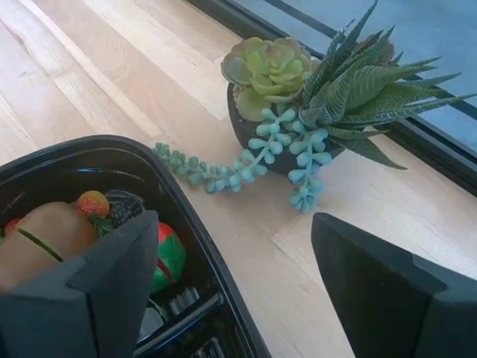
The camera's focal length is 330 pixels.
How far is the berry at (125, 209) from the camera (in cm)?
22.3
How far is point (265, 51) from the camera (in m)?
0.222
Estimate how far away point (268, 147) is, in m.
0.209
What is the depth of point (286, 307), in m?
0.211
